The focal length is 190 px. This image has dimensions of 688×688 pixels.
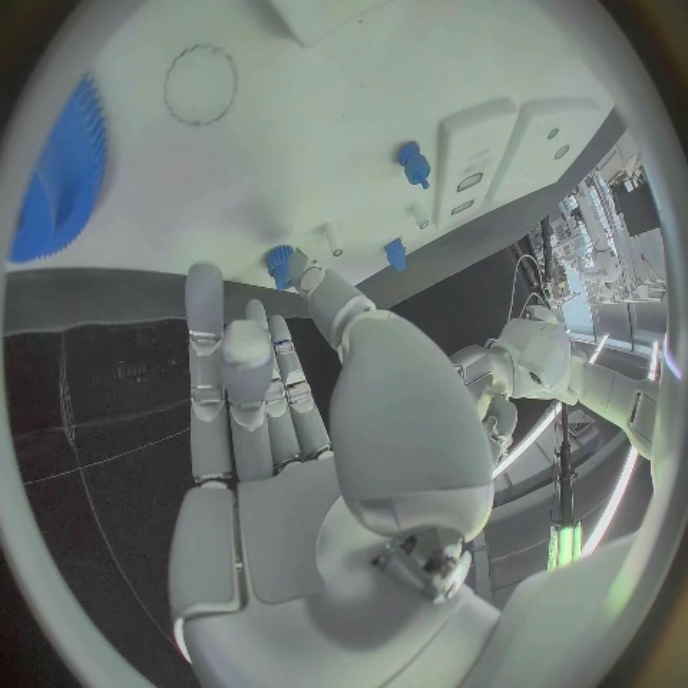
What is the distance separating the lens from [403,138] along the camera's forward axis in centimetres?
7.7

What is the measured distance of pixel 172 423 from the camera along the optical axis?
0.42 meters

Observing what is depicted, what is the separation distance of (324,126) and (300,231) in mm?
66

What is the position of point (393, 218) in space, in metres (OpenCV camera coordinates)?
(0.049, -0.088, 0.151)

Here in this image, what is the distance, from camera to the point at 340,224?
13.4cm

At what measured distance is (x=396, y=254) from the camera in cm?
18.9

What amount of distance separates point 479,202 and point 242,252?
22.0 cm

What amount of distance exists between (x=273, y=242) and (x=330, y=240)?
0.04 metres

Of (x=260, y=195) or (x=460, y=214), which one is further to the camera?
(x=460, y=214)

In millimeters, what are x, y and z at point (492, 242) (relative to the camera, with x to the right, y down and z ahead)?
(374, -195, 353)

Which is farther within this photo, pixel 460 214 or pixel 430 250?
pixel 430 250

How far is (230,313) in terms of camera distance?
18.6 centimetres

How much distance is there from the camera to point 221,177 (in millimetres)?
62

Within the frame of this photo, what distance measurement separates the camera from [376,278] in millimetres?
298

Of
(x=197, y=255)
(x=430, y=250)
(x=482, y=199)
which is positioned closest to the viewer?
(x=197, y=255)

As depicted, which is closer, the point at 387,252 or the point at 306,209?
the point at 306,209

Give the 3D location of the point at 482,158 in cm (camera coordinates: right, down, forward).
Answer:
(10.1, -10.4, 8.8)

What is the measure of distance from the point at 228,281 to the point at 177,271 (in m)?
0.04

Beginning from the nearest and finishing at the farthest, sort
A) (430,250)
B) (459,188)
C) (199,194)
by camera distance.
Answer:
(199,194) < (459,188) < (430,250)

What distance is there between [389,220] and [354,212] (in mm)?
43

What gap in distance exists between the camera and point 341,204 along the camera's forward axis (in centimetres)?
11.4

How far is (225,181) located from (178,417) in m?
0.60

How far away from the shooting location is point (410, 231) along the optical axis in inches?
7.29
